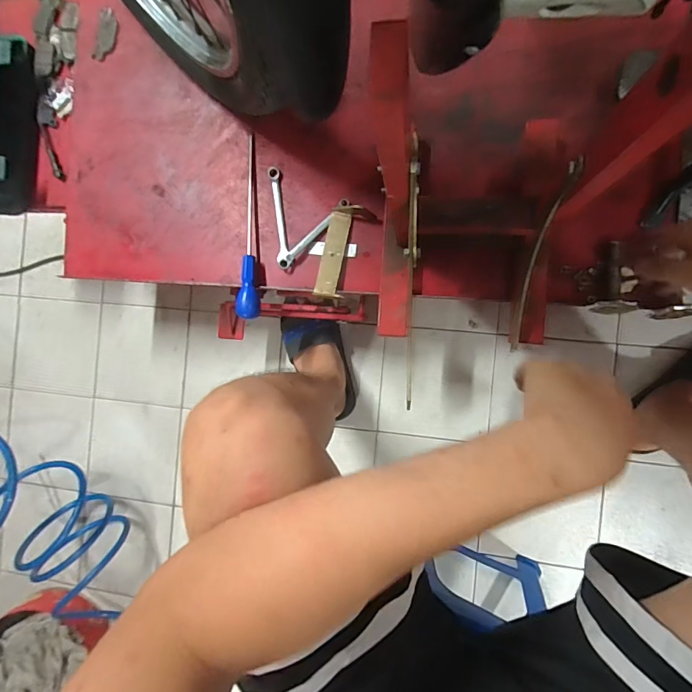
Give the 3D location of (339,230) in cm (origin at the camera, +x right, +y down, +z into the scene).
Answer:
(-0.9, -16.6, 59.8)

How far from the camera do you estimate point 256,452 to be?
26.7 centimetres

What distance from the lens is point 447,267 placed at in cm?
60.1

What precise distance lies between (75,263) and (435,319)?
619 millimetres

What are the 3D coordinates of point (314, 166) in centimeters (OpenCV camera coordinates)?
(-4.5, -26.1, 60.5)

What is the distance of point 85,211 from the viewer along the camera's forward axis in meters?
0.648

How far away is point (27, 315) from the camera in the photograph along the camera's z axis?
0.873m

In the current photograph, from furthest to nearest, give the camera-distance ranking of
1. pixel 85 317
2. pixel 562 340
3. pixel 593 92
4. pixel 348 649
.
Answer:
pixel 85 317
pixel 562 340
pixel 593 92
pixel 348 649

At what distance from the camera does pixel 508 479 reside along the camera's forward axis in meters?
0.226

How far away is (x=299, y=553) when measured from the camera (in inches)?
8.65

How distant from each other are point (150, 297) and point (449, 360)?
60.6 cm

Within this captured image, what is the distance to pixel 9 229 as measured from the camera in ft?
2.981

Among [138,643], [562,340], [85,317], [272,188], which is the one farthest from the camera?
[85,317]

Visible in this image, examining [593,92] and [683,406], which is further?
[683,406]

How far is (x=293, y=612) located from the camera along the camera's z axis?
21.3 cm

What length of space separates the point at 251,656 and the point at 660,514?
0.775 m

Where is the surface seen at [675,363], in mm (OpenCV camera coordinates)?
(556, 30, 702)

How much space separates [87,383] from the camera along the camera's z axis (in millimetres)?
862

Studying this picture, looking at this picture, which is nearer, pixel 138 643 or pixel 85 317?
pixel 138 643

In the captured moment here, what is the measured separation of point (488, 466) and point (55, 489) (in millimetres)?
991

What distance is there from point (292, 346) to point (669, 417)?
1.962 feet

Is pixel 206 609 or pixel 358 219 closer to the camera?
pixel 206 609

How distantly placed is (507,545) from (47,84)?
1.086 meters
